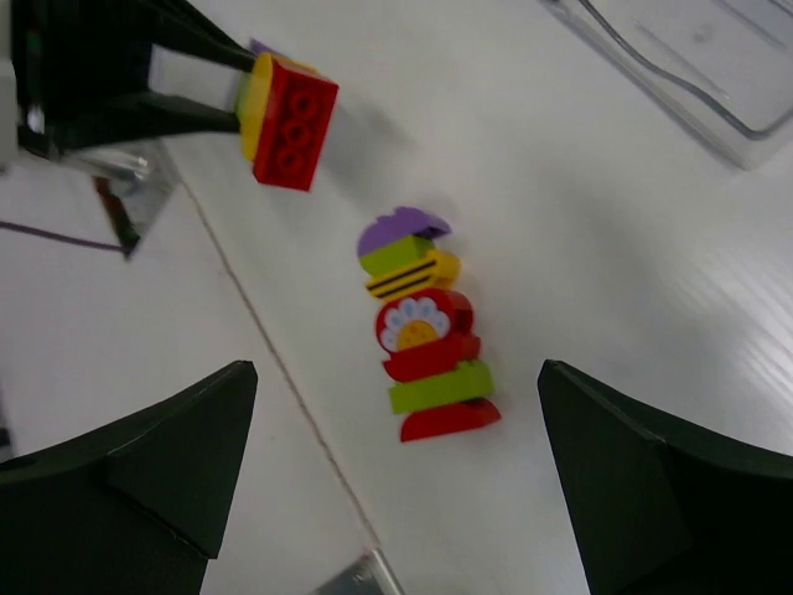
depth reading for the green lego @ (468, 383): 30 centimeters
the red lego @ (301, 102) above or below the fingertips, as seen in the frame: above
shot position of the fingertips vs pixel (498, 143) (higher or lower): lower
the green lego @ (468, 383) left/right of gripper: right
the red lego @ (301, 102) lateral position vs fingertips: 5 centimeters left
